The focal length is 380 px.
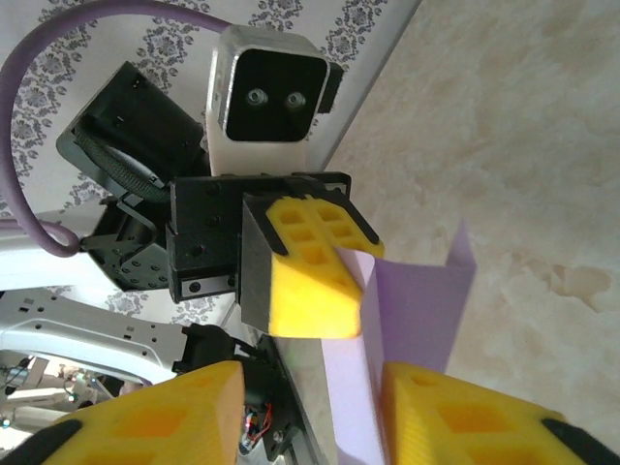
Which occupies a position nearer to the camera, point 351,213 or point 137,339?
point 351,213

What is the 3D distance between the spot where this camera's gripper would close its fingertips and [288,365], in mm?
465

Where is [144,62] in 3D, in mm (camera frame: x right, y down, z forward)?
(-279, -294, 636)

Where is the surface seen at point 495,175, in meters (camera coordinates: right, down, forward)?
(0.177, -0.058, 0.363)

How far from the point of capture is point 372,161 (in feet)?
1.90

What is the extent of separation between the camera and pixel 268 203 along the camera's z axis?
0.538 ft

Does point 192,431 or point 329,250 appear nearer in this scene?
point 192,431

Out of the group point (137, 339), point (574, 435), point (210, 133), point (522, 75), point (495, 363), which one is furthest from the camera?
point (137, 339)

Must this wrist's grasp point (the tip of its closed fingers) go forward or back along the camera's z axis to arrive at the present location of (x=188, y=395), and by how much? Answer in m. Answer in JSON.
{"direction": "back", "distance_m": 0.021}

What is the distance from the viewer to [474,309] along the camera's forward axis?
0.32 meters

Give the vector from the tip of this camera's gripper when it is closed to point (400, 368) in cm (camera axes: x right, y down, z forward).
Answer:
(1.9, -0.6, -0.9)

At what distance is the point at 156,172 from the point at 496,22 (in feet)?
1.50

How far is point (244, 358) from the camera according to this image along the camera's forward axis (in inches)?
20.36

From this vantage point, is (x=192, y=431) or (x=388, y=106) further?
(x=388, y=106)

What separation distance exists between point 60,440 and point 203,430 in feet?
0.07

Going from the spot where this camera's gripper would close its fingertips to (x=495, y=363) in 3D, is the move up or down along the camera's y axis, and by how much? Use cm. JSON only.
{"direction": "down", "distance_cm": 6.1}

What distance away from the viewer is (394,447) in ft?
0.27

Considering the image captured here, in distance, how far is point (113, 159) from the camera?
0.718ft

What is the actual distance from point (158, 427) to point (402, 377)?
1.92 inches

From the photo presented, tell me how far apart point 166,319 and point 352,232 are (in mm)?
735

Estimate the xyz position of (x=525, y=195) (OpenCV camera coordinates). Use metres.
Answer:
(0.185, -0.036, 0.326)

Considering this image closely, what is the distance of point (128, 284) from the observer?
29.4 centimetres

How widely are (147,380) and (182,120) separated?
336 mm

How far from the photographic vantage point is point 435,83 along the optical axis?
521 mm

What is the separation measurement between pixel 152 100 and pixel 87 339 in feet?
0.99

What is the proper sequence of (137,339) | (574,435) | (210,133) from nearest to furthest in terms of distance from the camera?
(574,435) < (210,133) < (137,339)

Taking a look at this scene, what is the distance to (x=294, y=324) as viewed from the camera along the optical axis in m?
0.14
